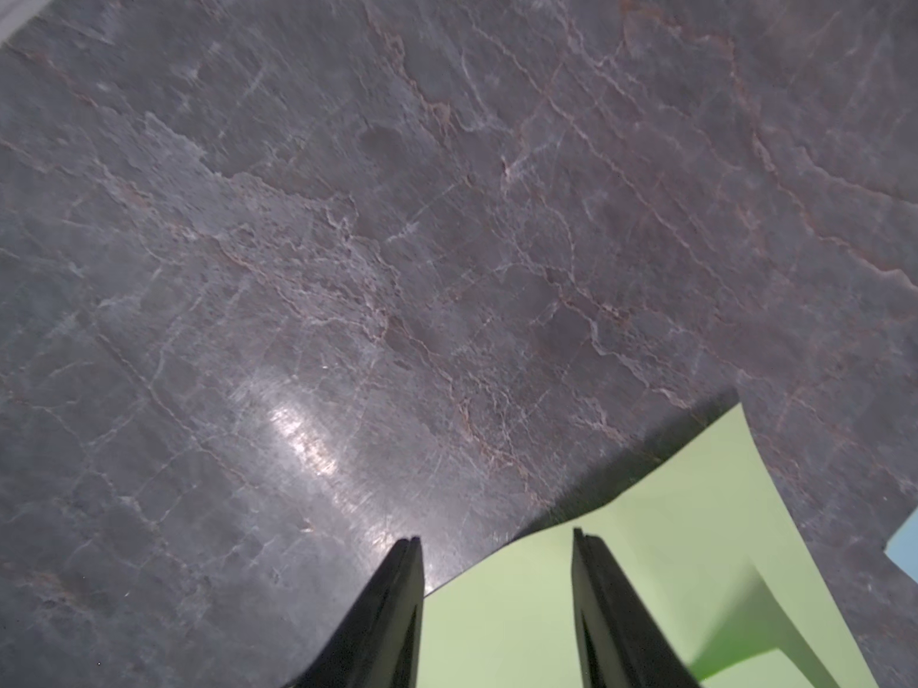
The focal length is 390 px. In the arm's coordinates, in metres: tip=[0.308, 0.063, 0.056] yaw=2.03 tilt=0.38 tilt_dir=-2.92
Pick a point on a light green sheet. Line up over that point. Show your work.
Light green sheet: at (698, 533)
Going straight down, the gripper lands at: (478, 480)
Offset right in the picture: about 0.082 m
Offset up in the picture: about -0.022 m
Picture right, in the arm's axes = (cos(yaw), sin(yaw)) = (cos(2.03), sin(2.03)) = (-0.443, 0.896)
Picture up, in the arm's axes = (-sin(yaw), cos(yaw)) = (-0.896, -0.443)
Move = offset right * picture right + offset up * picture up = 0.082 * (-0.443, 0.896) + (-0.022) * (-0.896, -0.443) = (-0.017, 0.083) m
Target = tip + move = (0.308, 0.063) + (-0.017, 0.083) = (0.291, 0.146) m
Distance to move = sqrt((-0.017)^2 + 0.083^2) = 0.085 m
Lined up before the move (within 0.02 m)? 0.085 >= 0.02, so no
